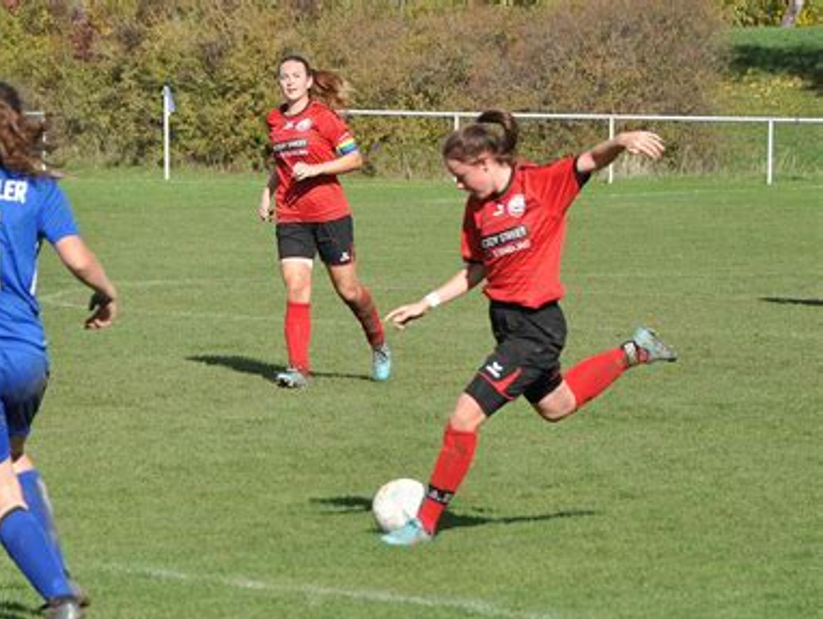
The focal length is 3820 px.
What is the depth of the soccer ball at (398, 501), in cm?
1576.6
